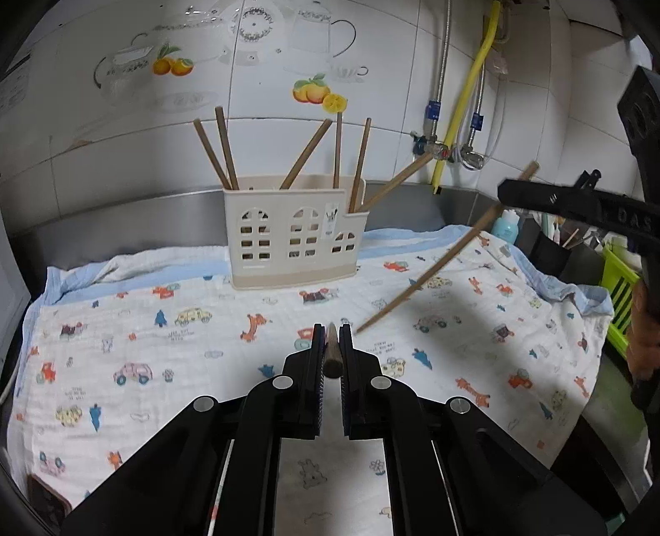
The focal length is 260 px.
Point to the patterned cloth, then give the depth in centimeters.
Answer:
(164, 331), 25.9 centimeters

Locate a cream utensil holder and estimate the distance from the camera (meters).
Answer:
(293, 233), 0.320 meters

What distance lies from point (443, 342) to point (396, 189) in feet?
1.072

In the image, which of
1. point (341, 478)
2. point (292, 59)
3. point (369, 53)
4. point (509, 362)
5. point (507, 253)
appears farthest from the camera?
point (507, 253)

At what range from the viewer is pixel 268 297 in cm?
34.0

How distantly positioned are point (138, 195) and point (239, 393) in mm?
340

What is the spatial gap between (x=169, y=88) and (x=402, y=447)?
44.6 cm

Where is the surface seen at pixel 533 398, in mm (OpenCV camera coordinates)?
(263, 169, 220)

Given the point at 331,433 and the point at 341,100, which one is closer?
the point at 331,433

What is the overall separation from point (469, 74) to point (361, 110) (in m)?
0.264

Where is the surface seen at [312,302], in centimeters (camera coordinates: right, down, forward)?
(-2.3, 4.6, 34.3)

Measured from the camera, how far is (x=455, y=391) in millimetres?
240

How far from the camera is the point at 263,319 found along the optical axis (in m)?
0.306

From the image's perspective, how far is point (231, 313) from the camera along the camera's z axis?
1.001 feet

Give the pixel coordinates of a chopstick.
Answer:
(331, 355)

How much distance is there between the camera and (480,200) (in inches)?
24.26

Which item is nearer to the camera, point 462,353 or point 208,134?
point 462,353

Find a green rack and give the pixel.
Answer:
[618,285]

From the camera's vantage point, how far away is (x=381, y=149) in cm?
46.4

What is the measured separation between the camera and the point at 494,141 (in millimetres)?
544

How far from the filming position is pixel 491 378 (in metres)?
0.253
